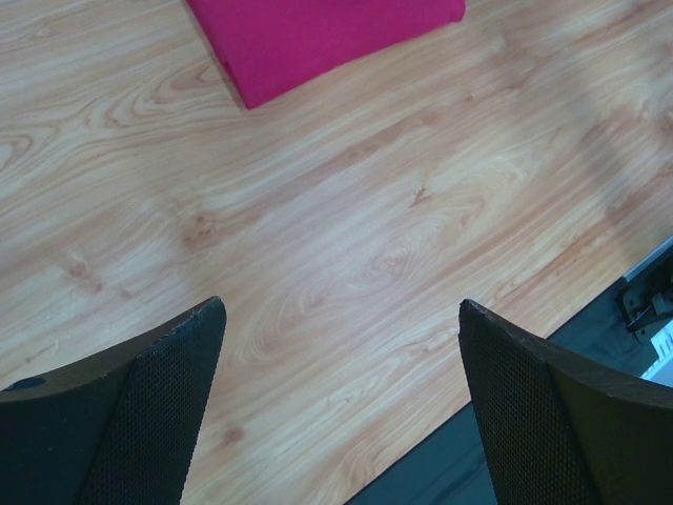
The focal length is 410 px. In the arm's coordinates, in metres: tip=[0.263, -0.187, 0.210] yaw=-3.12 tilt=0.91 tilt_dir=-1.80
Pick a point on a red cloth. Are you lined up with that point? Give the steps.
Red cloth: at (274, 44)
Where the gripper would land if lowered vertically: (268, 282)
Error right in the picture ≈ 0.002 m
Error up in the picture ≈ 0.191 m
Picture right, in the arm's axes = (cos(yaw), sin(yaw)) = (cos(-3.12), sin(-3.12)) = (-1.000, -0.022)
Picture up, in the arm's axes = (-sin(yaw), cos(yaw)) = (0.022, -1.000)
Move = error right * picture right + error up * picture up = 0.002 * (-1.000, -0.022) + 0.191 * (0.022, -1.000) = (0.002, -0.191) m
New position = tip + move = (0.263, -0.187) + (0.002, -0.191) = (0.265, -0.378) m
Distance to move = sqrt(0.002^2 + (-0.191)^2) = 0.191 m
Lined up (within 0.02 m)? 0.191 >= 0.02, so no
